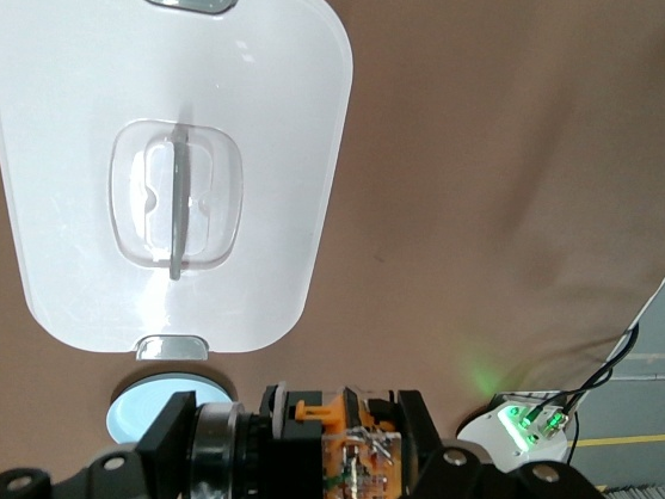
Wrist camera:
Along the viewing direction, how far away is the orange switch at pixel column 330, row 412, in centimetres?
around 14.1 cm
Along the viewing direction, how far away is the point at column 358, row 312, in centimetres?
around 67.7 cm
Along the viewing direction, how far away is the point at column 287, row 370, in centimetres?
around 71.4 cm
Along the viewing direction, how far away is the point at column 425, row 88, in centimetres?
around 51.0 cm
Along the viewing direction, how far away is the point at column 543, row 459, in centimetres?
around 85.9 cm
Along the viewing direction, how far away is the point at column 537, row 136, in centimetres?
around 57.4 cm
